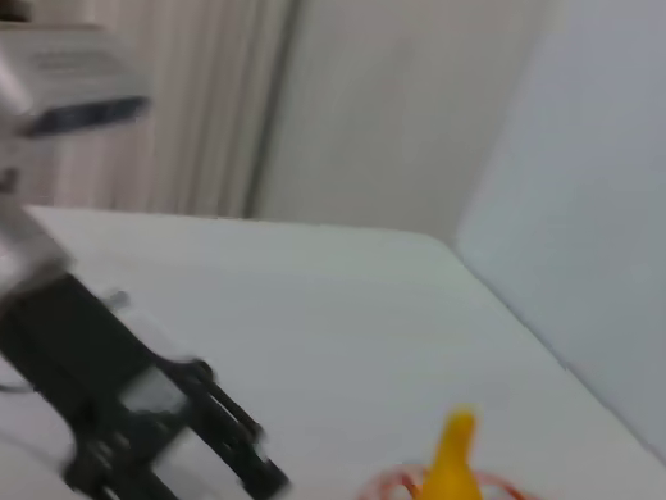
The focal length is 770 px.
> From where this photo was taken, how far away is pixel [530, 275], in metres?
0.716 metres.
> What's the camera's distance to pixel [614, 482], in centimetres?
51.6 centimetres, roughly.
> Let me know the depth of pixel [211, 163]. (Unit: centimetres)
145.9 centimetres.
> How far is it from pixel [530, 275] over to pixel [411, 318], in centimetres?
My estimate is 14.8 centimetres.
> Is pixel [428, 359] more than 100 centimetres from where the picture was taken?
nope
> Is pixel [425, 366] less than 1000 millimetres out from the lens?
yep
